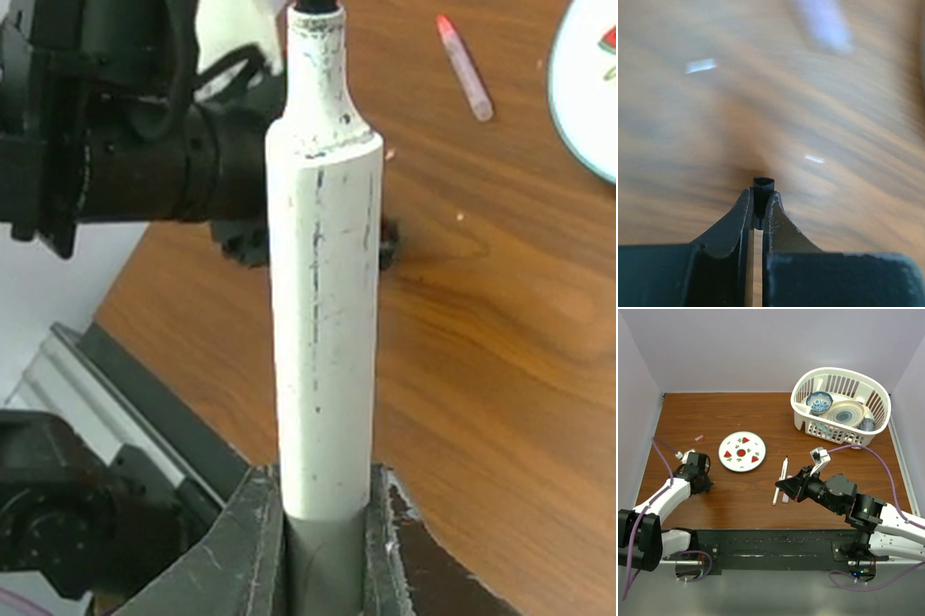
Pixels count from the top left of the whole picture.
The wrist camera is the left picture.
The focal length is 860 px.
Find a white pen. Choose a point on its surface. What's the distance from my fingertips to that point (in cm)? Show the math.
Where the fingertips would meet: pixel (327, 489), depth: about 14.9 cm
White pen: pixel (325, 242), depth: about 9.5 cm
Ahead = object depth - fingertip depth = 9.5 - 14.9 = -5.4 cm
Right of the fingertips: about 0.0 cm
Down from the fingertips: about -3.4 cm
Distance = sqrt(ahead^2 + right^2 + down^2) = sqrt((-5.4)^2 + 0.0^2 + (-3.4)^2) = 6.4 cm
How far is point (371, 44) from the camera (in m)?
0.616
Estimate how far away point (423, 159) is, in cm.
53.6
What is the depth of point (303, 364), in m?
0.106
